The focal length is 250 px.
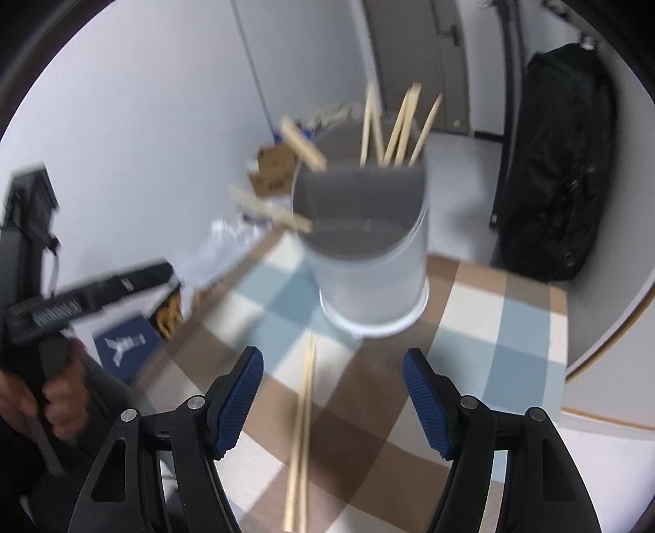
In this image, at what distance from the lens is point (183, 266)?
89.2cm

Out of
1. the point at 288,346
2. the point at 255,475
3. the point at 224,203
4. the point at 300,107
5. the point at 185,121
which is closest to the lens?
the point at 255,475

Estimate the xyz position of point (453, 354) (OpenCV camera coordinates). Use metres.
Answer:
(0.112, 0.065, 0.212)

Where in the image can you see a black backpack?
[561,172]

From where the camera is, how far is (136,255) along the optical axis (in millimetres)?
760

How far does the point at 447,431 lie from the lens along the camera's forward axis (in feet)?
0.200

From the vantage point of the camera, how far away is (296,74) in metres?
1.125

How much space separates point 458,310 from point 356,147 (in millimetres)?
191

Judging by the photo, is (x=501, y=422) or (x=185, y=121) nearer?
(x=501, y=422)

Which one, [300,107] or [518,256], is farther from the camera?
[300,107]

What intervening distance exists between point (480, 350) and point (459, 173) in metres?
1.447

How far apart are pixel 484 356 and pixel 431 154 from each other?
5.715 ft

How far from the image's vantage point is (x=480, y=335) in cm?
21.6

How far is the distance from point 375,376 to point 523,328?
0.164 meters

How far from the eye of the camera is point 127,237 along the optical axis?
27.67 inches

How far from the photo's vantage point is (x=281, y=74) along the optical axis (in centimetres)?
103.7

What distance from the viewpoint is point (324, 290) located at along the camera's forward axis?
227 millimetres

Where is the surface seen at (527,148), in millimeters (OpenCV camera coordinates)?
(291, -204, 252)
